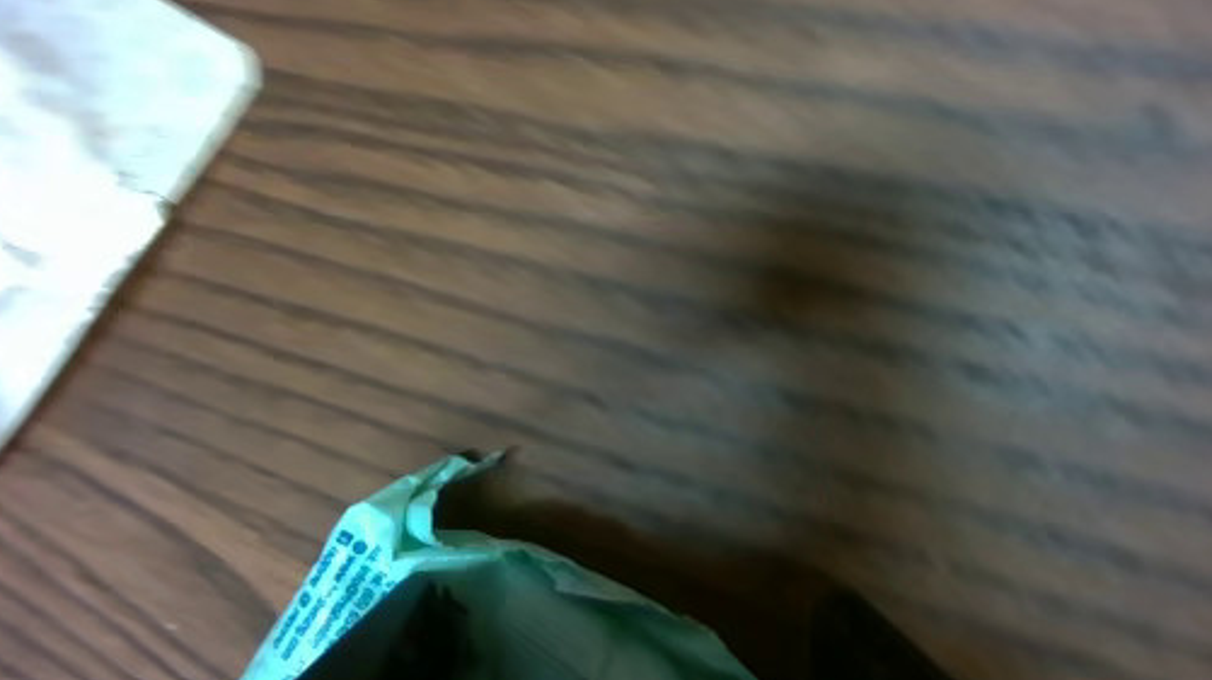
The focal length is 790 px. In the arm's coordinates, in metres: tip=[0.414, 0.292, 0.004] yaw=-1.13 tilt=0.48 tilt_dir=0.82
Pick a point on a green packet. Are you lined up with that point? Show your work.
Green packet: pixel (598, 676)
Spot straight below the gripper: (651, 623)
Offset right in the image: about -0.004 m
Offset up in the image: about -0.002 m
Image right, in the arm's axes = (cos(yaw), sin(yaw)) = (cos(-1.13), sin(-1.13)) = (0.427, -0.904)
Image up, in the arm's axes = (-sin(yaw), cos(yaw)) = (0.904, 0.427)
Move = offset right * image right + offset up * image up = -0.004 * (0.427, -0.904) + (-0.002) * (0.904, 0.427) = (-0.004, 0.003) m
Target = tip + move = (0.414, 0.292) + (-0.004, 0.003) = (0.410, 0.295) m
Length of the move = sqrt((-0.004)^2 + 0.003^2) = 0.005 m
Lined up (within 0.02 m)? 0.005 < 0.02, so yes
